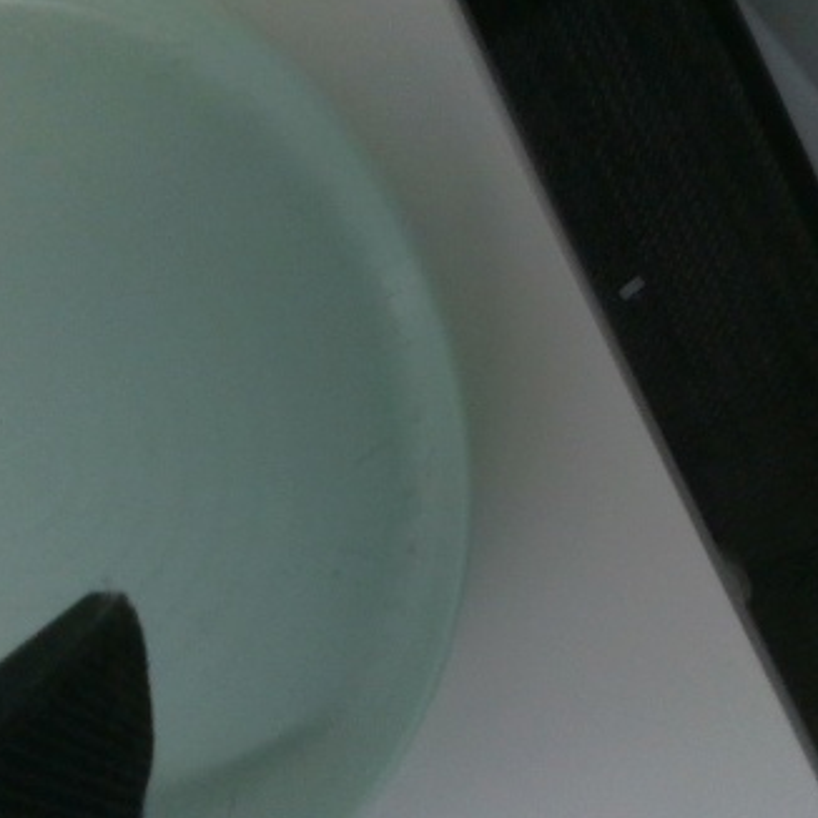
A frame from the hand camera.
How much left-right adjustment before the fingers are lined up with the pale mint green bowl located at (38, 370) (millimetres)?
left by 84
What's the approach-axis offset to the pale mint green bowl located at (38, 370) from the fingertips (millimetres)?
111
